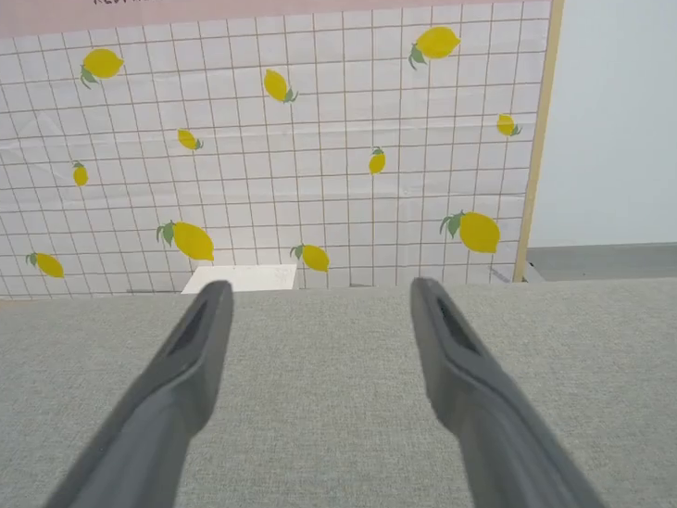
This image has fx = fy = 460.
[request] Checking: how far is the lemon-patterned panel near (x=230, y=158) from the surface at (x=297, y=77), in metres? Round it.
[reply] Just about 0.20 m.
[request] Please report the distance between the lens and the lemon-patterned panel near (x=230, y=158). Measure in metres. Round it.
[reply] It's roughly 0.86 m from the lens.
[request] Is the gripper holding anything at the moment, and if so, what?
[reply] Nothing, it's empty
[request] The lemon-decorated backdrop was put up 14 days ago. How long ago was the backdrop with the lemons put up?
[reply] It was put up 14 days ago.
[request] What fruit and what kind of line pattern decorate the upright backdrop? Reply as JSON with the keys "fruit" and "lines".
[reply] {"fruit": "lemon", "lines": "grid"}
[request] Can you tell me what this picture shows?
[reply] Two dark gripper fingers reach over an empty grey, fabric-like surface, with a white gridded backdrop decorated with yellow lemons standing behind it.
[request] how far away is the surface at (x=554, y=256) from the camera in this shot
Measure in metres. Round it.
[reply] That's 1.16 m.
